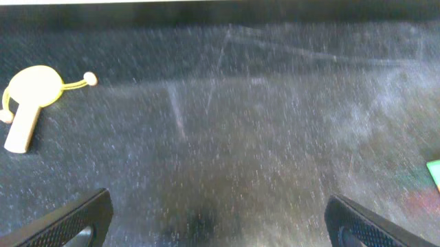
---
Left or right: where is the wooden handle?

left

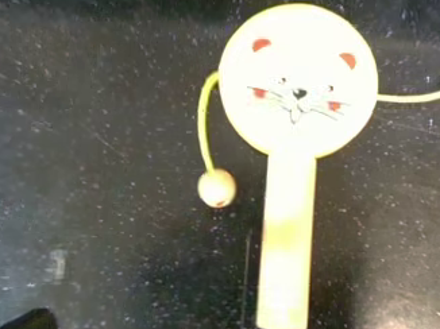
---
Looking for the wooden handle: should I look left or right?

right

